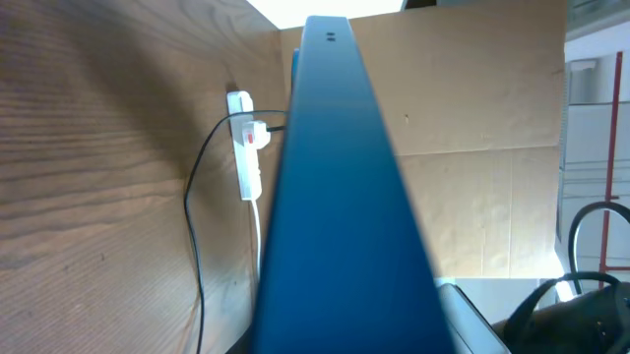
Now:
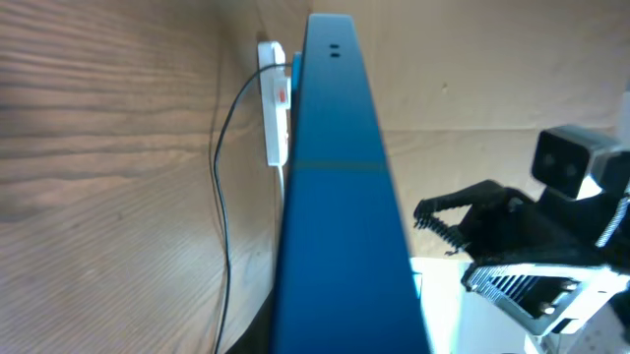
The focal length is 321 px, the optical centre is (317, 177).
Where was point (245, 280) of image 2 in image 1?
[223, 309]
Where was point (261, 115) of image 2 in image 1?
[232, 154]
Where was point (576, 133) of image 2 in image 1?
moved
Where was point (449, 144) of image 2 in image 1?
[414, 167]
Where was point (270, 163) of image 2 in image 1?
[243, 198]
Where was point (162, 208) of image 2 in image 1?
[141, 248]
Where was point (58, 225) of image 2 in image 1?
[51, 268]
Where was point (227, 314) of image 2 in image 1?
[206, 341]
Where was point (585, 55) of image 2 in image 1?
[523, 83]
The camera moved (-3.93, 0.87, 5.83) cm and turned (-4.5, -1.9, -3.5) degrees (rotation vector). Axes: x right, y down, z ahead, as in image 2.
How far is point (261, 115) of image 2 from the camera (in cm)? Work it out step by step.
In image 1: (232, 154)
Lens distortion: small
Without the rotation = (232, 154) rotated by (4.5, 1.9, 3.5) degrees = (245, 124)
Shift in x = 245 − 261 = -16 px
Pixels from centre = 245 − 317 = -72 px
Depth = (focal length × move right − pixels from centre × move ahead) ÷ shift = (321 × (-3.93) − (-72) × 5.83) ÷ (-16) = (-1261.53 − (-419.76)) ÷ (-16) = -841.77 ÷ (-16) = 52.6 cm
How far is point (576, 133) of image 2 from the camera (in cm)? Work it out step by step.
In image 1: it moved, so can't triangulate
Depth by eye ≈ 21.4 cm
